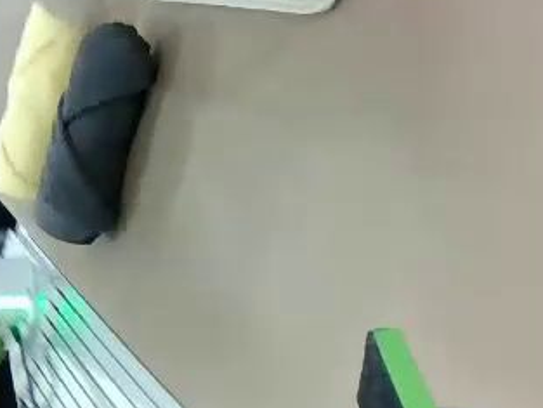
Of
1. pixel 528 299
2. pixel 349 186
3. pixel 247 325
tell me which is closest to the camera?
pixel 528 299

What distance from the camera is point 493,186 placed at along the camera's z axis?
32.7 centimetres

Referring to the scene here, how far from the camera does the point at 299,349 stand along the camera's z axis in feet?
1.347

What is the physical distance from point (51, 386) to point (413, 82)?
82.8 centimetres

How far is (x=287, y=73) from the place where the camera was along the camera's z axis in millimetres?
459

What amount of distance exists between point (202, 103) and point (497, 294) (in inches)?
12.10

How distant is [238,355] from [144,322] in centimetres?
12.8

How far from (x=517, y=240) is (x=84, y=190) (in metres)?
0.388

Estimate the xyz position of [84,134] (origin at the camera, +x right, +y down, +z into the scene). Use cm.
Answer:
(-16.9, -6.3, 55.2)

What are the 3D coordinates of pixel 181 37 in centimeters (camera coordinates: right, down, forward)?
(-8.3, -15.6, 57.0)

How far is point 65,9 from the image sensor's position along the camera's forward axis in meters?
0.792

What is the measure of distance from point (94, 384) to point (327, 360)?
583 mm

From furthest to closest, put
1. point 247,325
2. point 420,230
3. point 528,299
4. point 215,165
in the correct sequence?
point 215,165
point 247,325
point 420,230
point 528,299

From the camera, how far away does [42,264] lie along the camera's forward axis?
1035 millimetres

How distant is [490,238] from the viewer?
1.067 ft

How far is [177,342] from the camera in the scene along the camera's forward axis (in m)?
0.503

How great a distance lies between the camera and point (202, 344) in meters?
0.482

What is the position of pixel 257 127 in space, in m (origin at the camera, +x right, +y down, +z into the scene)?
(-0.010, -0.058, 0.473)

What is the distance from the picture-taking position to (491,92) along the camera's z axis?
1.100ft

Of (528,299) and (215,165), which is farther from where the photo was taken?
(215,165)

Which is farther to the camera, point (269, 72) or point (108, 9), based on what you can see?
point (108, 9)

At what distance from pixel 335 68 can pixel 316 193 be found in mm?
87

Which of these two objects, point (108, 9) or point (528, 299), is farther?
point (108, 9)
